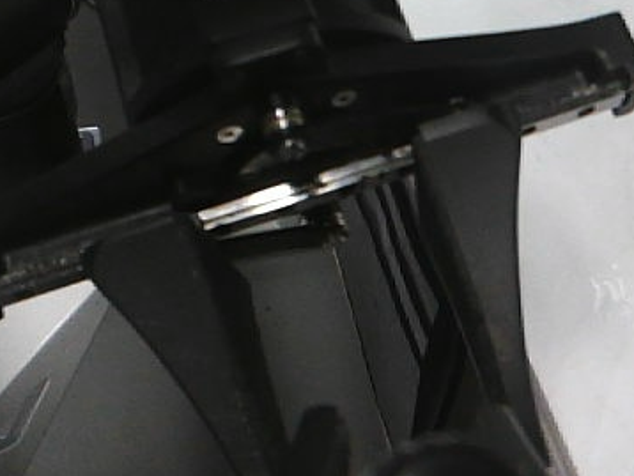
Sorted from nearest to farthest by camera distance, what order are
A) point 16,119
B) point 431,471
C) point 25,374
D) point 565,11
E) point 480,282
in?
point 431,471 → point 480,282 → point 565,11 → point 16,119 → point 25,374

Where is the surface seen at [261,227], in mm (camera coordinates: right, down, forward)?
(-13, -2, 205)

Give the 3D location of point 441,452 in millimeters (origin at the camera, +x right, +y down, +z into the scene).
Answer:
(11, 20, 78)

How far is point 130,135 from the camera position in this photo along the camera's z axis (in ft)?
0.621

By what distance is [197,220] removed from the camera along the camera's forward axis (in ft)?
0.632

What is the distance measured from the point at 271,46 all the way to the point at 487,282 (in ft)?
0.216

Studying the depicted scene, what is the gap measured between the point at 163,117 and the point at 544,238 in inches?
7.81

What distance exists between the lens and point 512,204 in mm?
185

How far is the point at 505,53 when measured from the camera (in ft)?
0.627

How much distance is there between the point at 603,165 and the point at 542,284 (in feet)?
0.174

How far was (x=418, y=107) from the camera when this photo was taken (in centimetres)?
19.4

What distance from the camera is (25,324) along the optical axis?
464 mm

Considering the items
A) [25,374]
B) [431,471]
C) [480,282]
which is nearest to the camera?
[431,471]

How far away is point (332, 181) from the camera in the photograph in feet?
0.661

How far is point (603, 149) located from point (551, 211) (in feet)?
0.105

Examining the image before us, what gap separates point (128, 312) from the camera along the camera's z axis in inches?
7.33

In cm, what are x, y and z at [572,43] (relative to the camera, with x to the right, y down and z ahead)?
(6.0, -4.6, 19.8)

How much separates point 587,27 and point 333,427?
0.445ft

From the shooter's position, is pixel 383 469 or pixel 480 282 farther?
pixel 480 282

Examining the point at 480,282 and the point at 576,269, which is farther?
the point at 576,269

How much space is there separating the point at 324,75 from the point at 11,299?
0.084 m

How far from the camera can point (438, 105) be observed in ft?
0.639

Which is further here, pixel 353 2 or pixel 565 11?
pixel 565 11
